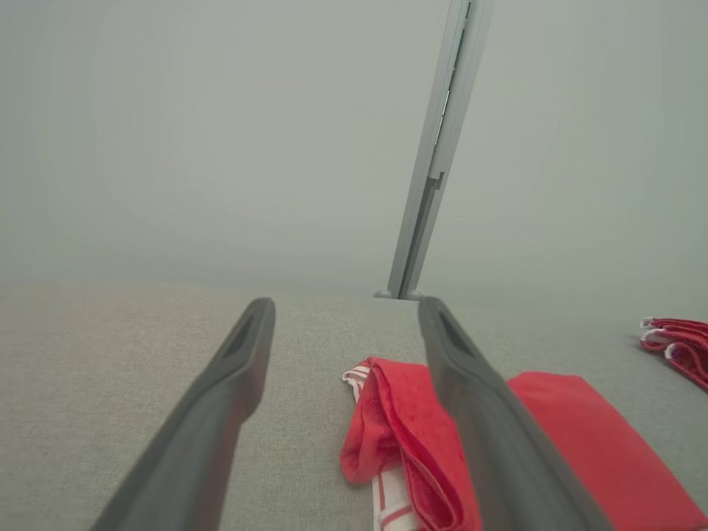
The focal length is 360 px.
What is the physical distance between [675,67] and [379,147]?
56.3 centimetres

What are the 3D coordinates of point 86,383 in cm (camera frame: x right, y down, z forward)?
(-20.1, 8.9, 27.1)

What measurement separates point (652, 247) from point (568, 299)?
208 mm

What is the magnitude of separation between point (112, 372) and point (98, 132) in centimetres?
45.7

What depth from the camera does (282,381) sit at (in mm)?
300

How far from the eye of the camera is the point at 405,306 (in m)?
0.463

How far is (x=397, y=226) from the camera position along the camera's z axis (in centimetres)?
70.4

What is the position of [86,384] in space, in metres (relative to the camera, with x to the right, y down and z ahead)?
(-0.200, 0.090, 0.269)

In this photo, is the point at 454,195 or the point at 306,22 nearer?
the point at 306,22

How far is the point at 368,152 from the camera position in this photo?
636 millimetres

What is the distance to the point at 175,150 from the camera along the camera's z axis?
59.2cm

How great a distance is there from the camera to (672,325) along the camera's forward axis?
442 millimetres

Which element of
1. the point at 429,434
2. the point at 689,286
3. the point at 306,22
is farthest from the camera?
the point at 689,286

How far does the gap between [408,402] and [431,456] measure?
0.038 m

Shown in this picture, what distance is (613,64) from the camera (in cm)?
62.2

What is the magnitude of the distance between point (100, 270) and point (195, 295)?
0.372 meters

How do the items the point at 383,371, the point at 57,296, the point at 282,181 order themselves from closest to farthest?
1. the point at 383,371
2. the point at 57,296
3. the point at 282,181

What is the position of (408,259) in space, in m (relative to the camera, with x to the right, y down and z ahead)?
(0.112, -0.012, 0.751)

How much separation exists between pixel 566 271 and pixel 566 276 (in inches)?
0.56

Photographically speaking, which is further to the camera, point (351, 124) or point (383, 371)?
point (351, 124)

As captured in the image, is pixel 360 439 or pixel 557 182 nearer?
pixel 360 439

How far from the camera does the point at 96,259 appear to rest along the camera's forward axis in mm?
650

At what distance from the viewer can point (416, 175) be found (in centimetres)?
67.0
